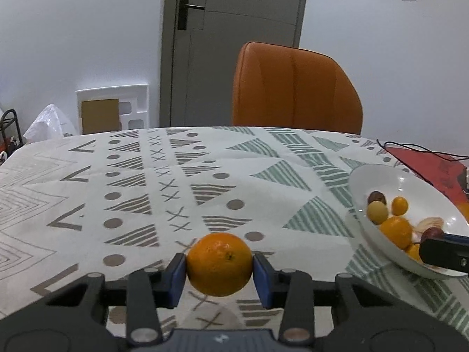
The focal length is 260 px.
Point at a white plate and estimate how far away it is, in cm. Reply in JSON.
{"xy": [426, 201], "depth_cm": 28.8}
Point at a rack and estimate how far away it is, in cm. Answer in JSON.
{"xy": [9, 117], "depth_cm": 119.6}
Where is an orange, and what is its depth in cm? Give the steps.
Pixel: (220, 259)
Opposite edges: (219, 232), (219, 296)
Apparent span = 296 − 232 = 64 px
Physical span ≈ 3.7 cm
Distance from the camera = focal length × physical span / apparent span = 260 × 3.7 / 64 = 15.0 cm
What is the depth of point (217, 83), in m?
1.522
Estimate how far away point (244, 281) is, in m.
0.143
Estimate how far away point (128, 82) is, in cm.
138.3
